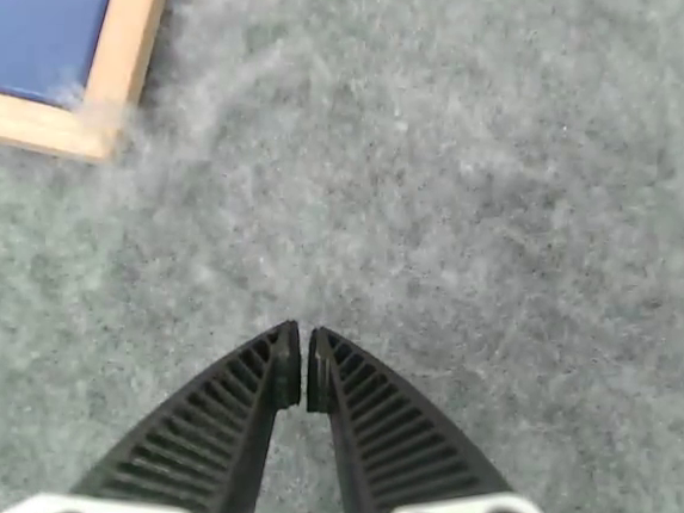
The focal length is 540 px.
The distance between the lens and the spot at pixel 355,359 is 11 cm.
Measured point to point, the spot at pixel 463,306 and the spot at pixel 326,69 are 7 cm apart.
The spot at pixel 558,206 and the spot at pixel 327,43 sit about 8 cm from each other.
